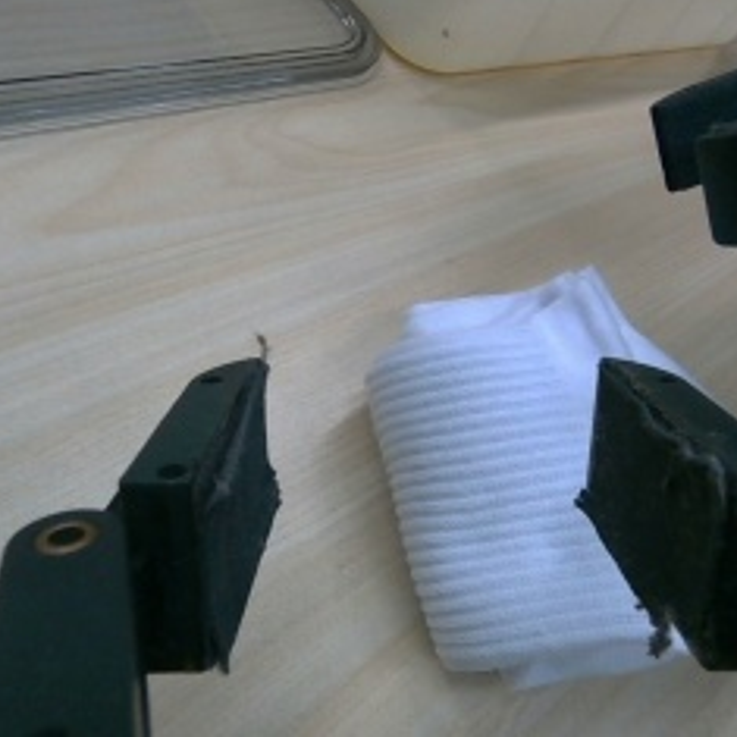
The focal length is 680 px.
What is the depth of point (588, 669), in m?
0.15
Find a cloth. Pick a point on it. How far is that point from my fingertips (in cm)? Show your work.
Where the fingertips would meet: pixel (434, 405), depth ~ 11.4 cm
Cloth: pixel (484, 381), depth ~ 16.4 cm
Forward = object depth - fingertip depth = 16.4 - 11.4 = 5.0 cm
Right of the fingertips ~ 1.6 cm
Down from the fingertips ~ -0.3 cm
Total distance = sqrt(forward**2 + right**2 + down**2) = sqrt(5.0**2 + 1.6**2 + (-0.3)**2) = 5.3 cm
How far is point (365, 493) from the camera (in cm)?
16.9
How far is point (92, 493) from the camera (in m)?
0.15
